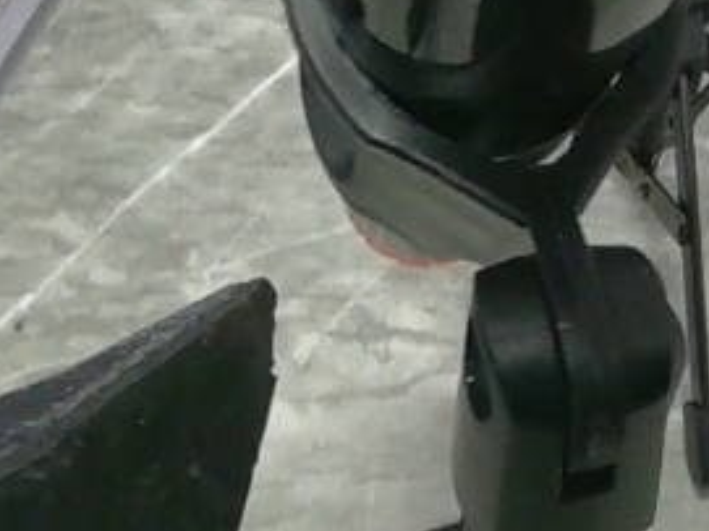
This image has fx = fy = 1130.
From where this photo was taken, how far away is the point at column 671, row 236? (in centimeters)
About 33.9 centimeters.

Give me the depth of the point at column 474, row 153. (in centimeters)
About 11.6 centimeters.

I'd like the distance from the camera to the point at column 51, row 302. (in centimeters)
About 34.1 centimeters.

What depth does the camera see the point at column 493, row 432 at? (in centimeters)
About 11.8 centimeters.

